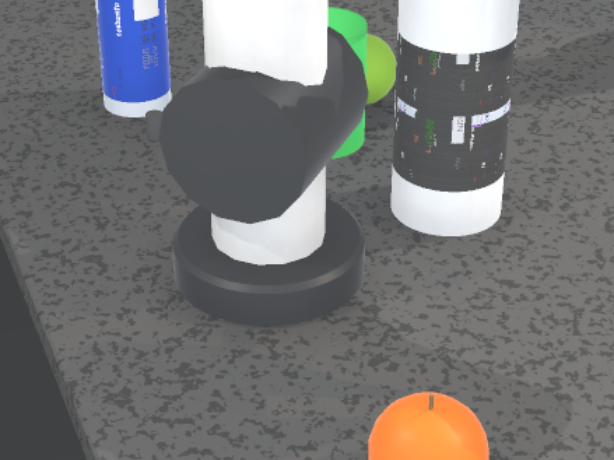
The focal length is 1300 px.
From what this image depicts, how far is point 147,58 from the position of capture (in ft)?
3.784

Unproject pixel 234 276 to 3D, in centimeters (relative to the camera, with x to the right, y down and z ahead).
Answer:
(-5.0, 3.2, 90.4)

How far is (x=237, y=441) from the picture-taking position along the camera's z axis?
814 mm

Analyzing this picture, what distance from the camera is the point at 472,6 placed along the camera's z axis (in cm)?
91.1

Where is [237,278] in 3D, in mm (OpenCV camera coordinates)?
(-48, 34, 901)

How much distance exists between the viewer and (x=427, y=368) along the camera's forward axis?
34.46 inches

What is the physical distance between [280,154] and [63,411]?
1355mm

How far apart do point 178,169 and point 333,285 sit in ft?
0.447

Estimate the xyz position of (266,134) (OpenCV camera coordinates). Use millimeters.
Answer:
(-26, -61, 835)

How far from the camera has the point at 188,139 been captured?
0.862 m

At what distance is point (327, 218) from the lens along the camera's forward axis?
0.968 m

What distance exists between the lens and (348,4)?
1.406 metres

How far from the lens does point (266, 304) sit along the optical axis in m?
0.898

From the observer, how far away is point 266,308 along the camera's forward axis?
0.900m

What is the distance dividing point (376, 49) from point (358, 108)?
266 millimetres
